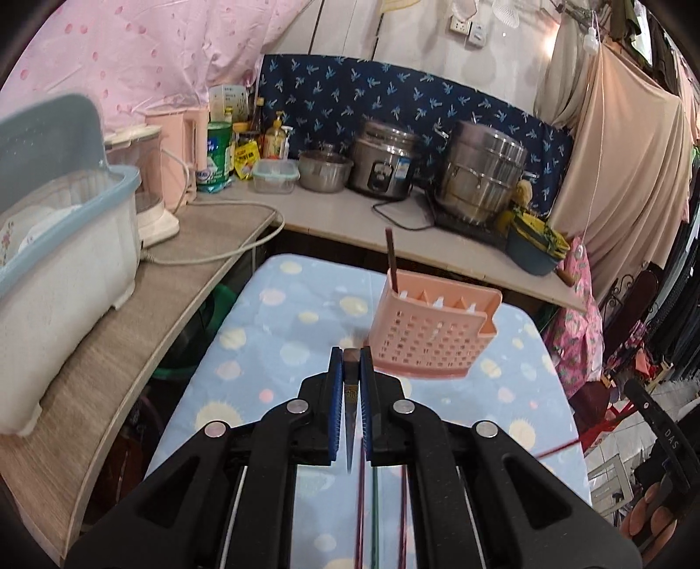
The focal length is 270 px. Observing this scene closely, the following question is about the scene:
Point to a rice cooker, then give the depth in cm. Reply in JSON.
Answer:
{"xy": [385, 160], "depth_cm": 81.3}

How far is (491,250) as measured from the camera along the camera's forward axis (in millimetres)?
820

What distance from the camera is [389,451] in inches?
2.39

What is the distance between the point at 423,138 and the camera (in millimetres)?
993

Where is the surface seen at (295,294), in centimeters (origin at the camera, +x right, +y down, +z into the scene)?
(-10.6, 2.0, 50.2)

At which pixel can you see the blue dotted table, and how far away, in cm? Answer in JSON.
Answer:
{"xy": [280, 333], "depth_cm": 42.1}

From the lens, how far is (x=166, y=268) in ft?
1.25

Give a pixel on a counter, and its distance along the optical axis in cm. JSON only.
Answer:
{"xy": [341, 219], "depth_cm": 72.2}

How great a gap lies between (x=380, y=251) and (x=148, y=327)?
0.55 m

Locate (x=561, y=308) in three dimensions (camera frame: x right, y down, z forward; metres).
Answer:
(0.821, 0.097, 0.809)

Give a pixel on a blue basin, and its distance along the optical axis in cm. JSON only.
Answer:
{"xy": [536, 250], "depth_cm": 70.0}

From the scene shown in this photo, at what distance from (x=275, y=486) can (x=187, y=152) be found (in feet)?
2.19

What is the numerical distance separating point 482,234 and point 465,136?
1.075 feet

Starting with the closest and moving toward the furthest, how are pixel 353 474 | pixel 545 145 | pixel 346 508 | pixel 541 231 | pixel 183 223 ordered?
pixel 346 508 < pixel 353 474 < pixel 183 223 < pixel 541 231 < pixel 545 145

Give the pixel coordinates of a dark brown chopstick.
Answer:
[350, 416]

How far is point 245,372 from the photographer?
1.145 feet

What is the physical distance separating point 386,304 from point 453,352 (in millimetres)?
138

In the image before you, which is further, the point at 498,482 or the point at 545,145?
the point at 545,145

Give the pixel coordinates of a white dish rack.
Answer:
(57, 245)

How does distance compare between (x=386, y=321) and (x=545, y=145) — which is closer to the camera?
(x=386, y=321)

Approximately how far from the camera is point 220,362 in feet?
1.15

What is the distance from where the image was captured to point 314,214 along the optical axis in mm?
712

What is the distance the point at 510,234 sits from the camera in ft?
2.62
